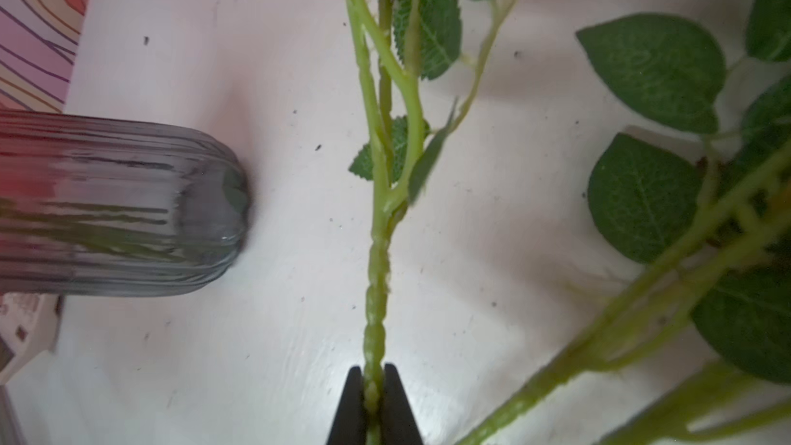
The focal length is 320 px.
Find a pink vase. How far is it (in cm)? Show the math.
Location: (74, 205)
Edge pixels: (82, 295), (89, 117)
Size in the image = sqrt((89 - 82)^2 + (295 - 117)^2) = 178 px
Real size: about 8.4 cm
Depth = focal length * real size / size in the image = 320 * 8.4 / 178 = 15.1 cm
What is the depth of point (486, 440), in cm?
13.2
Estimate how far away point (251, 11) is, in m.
0.24
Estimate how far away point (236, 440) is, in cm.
20.6
